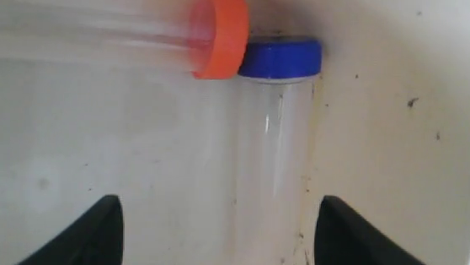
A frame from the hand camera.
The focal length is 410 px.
Input: From the orange-capped tube at (17, 13) to the orange cap at (221, 11): what is the 3D move in camera-relative left/right, up/down and forward/back?
Output: Right: 6.8 cm, then up: 0.3 cm, then forward: 1.0 cm
Input: From the viewpoint of the camera, is the blue cap at (280, 57) to the right or left of the orange-capped tube at (17, 13)?
Output: Right
Input: Using the blue cap at (280, 57) as the origin, is the orange-capped tube at (17, 13) up or down along the image's vertical axis?
Output: Up
Input: Moving 10 cm along the pointing direction, do the gripper's fingertips overshoot the blue cap at (280, 57)? Answer yes or no.
Output: Yes
